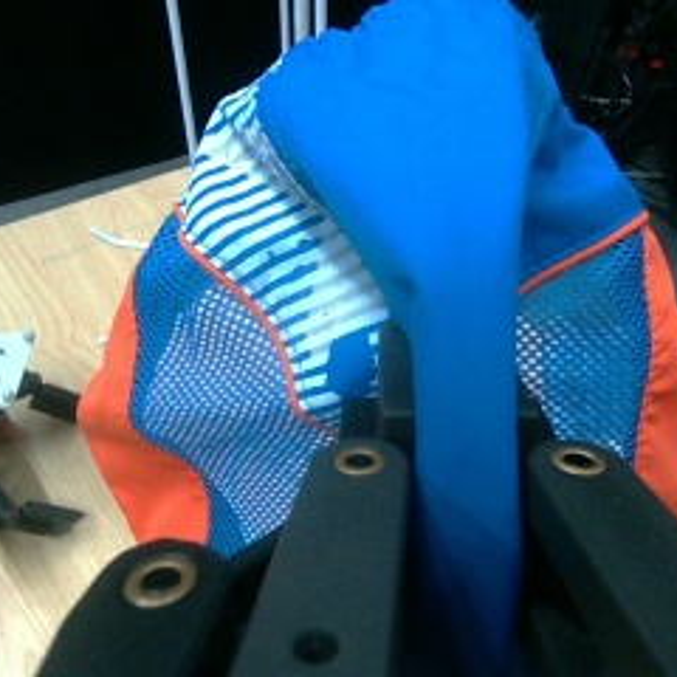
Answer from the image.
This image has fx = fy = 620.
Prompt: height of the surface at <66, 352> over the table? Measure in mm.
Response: Relative to the table, the height of the surface at <66, 352> is 0 millimeters.

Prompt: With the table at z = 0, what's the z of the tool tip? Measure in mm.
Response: The fingertips are 319 millimeters off the table.

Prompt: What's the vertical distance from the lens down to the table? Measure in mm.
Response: The camera is 402 millimeters above the table.

